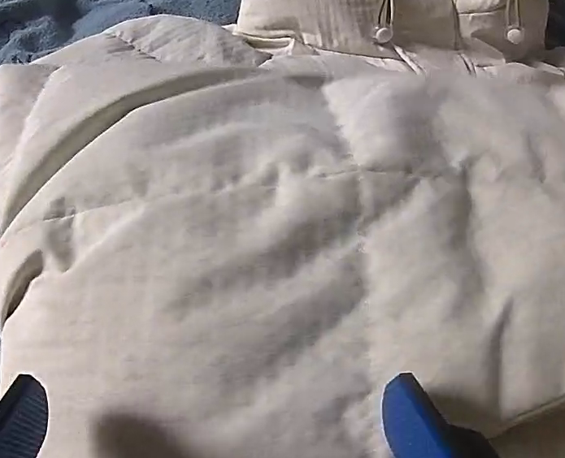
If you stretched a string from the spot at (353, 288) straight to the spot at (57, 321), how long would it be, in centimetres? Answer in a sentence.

The spot at (353, 288) and the spot at (57, 321) are 9.1 centimetres apart.

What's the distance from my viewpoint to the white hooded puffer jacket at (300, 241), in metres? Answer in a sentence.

The depth of the white hooded puffer jacket at (300, 241) is 0.154 metres.

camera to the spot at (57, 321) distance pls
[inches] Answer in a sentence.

The distance between the lens and the spot at (57, 321) is 5.6 inches.

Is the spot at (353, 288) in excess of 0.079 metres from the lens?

yes

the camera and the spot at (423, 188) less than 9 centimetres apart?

no

